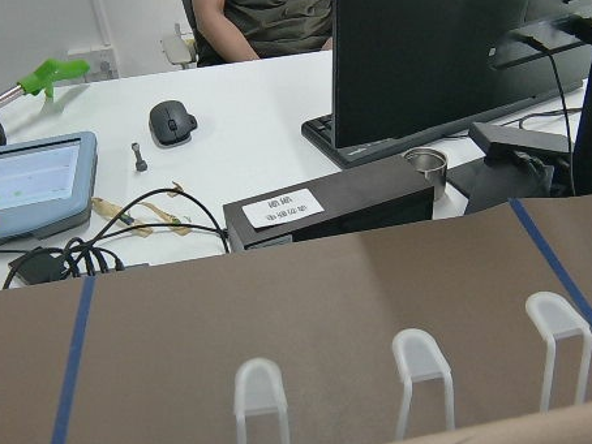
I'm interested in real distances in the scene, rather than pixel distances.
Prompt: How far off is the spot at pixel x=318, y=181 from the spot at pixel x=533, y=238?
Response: roughly 10.1in

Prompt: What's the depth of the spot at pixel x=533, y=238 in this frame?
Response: roughly 20.9in

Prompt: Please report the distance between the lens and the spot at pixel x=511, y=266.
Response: roughly 20.1in

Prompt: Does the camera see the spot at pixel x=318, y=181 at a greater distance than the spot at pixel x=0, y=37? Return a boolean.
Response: false

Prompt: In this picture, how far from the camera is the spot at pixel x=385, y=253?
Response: roughly 21.1in

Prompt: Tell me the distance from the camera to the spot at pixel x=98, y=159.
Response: roughly 35.8in

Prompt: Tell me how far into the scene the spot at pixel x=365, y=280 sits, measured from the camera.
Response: roughly 20.1in

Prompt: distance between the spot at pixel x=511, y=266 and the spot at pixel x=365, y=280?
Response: roughly 4.9in

